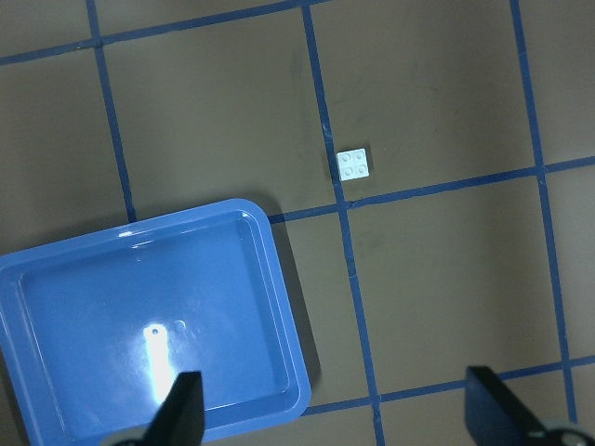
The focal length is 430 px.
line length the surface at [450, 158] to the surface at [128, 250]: 393mm
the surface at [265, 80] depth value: 498mm
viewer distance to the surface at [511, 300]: 517mm
